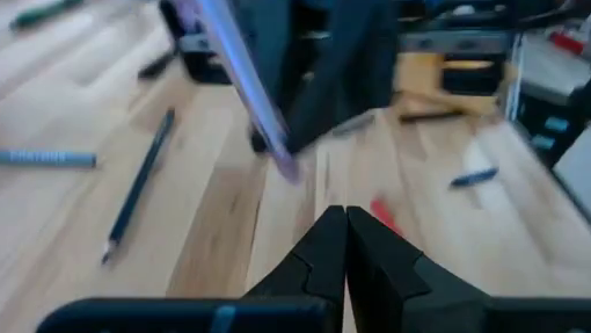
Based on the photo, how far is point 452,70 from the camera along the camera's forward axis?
7.29 inches

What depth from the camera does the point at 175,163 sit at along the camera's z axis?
30.7cm

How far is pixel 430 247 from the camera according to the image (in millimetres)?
306

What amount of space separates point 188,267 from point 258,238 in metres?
0.05

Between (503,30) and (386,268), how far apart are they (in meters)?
0.16

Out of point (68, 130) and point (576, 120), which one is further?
point (576, 120)

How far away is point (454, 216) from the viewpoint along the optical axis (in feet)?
1.15

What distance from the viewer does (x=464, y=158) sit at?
1.463 feet

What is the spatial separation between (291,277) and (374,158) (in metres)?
0.34

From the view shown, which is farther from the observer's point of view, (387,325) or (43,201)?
(43,201)

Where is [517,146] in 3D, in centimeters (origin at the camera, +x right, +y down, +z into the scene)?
(31.6, -2.8, 51.4)

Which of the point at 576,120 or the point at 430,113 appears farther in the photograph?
the point at 576,120

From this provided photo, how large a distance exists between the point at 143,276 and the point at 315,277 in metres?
0.19

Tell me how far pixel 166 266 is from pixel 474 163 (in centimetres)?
36.8

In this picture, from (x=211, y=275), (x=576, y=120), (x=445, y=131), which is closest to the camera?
(x=211, y=275)

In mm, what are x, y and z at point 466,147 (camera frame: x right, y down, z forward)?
(219, -24, 468)

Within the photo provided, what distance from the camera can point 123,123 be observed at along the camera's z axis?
329mm

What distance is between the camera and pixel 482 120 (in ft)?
1.83

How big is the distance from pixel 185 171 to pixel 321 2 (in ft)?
0.56

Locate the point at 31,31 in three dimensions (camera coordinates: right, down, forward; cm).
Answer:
(-28.0, -14.3, 41.0)

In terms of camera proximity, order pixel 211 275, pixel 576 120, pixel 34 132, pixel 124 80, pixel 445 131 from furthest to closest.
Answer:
pixel 576 120 > pixel 445 131 > pixel 124 80 > pixel 34 132 > pixel 211 275

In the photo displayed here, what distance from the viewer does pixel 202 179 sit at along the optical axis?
11.84 inches

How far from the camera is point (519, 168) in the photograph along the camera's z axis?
464 mm
